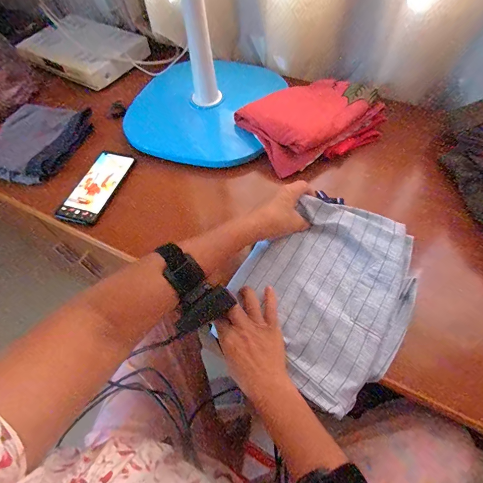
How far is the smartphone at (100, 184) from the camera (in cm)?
54.4
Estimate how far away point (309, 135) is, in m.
0.529
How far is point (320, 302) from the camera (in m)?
0.379
